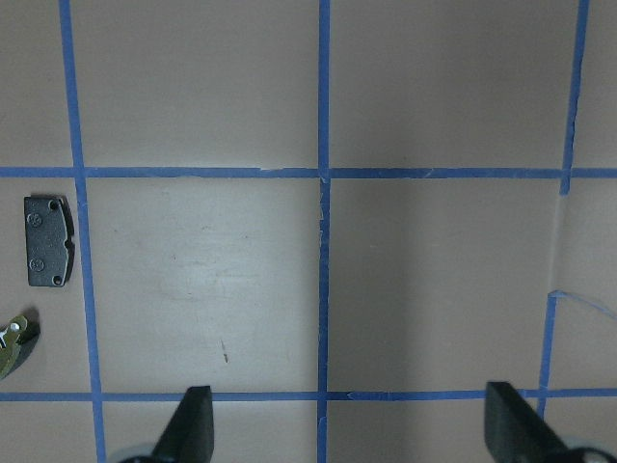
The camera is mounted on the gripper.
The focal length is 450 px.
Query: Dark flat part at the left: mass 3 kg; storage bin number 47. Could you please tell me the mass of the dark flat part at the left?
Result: 3 kg
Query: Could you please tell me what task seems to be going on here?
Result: Possibly picking up or sorting small parts
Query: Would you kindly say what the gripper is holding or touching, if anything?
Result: Nothing visible
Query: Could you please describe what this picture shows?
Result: A view from above shows a greyish-brown surface marked into a grid with blue tape, with a dark flat part and a partly visible curved metallic object at the left, and two dark gripper fingers at the bottom edge.
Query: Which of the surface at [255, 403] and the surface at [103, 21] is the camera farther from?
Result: In terms of distance to the camera, between the surface at [255, 403] and the surface at [103, 21] the larger belongs to the surface at [255, 403].
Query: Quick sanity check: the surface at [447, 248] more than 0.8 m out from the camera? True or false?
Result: False.
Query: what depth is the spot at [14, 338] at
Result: The range from the camera to the spot at [14, 338] is 0.442 m.
